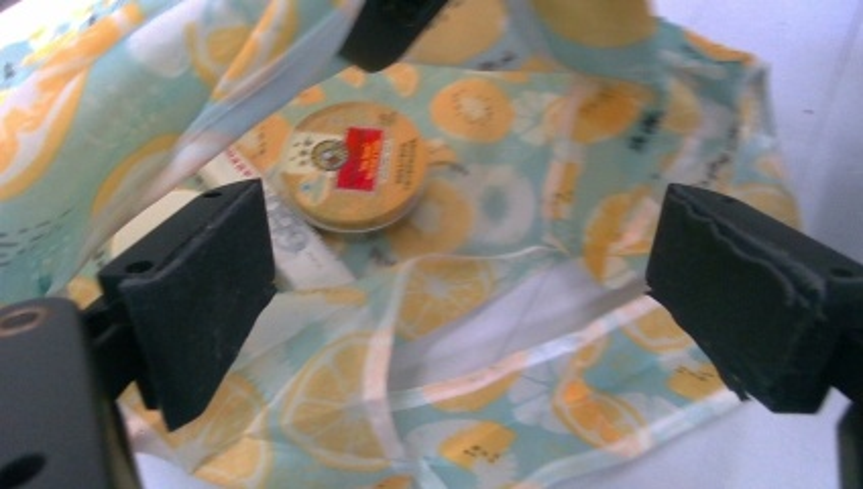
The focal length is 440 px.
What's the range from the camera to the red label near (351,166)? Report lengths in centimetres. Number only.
21.2

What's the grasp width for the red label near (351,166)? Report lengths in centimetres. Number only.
1.6

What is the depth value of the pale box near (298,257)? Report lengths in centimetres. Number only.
20.8

